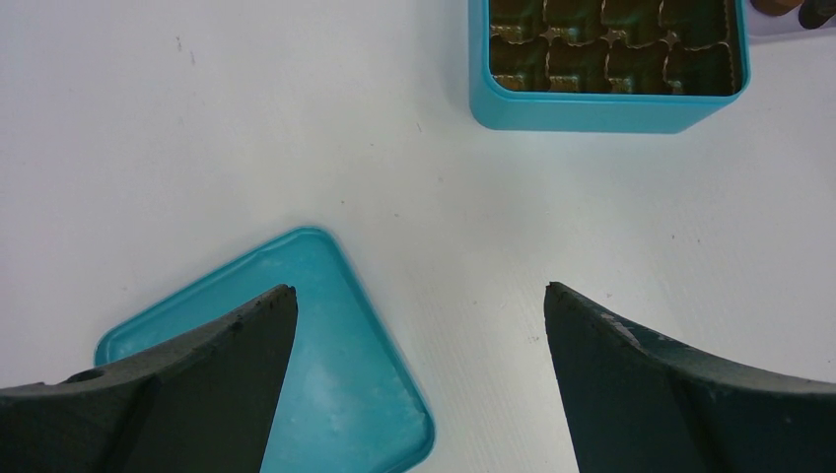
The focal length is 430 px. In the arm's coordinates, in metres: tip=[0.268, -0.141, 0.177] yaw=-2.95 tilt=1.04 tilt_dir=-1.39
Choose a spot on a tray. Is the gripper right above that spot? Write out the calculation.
Tray: pixel (352, 423)
Going straight down, the gripper lands at: (416, 299)
Offset right in the picture ~ -0.045 m
Offset up in the picture ~ -0.087 m
Picture right, in the arm's axes = (cos(yaw), sin(yaw)) = (cos(-2.95), sin(-2.95)) = (-0.982, -0.190)
Picture up, in the arm's axes = (-sin(yaw), cos(yaw)) = (0.190, -0.982)
Move = offset right * picture right + offset up * picture up = -0.045 * (-0.982, -0.190) + (-0.087) * (0.190, -0.982) = (0.028, 0.094) m
New position = tip + move = (0.268, -0.141) + (0.028, 0.094) = (0.296, -0.047) m
Length of the move = sqrt(0.028**2 + 0.094**2) = 0.098 m
Lined up (within 0.02 m)? 0.098 >= 0.02, so no
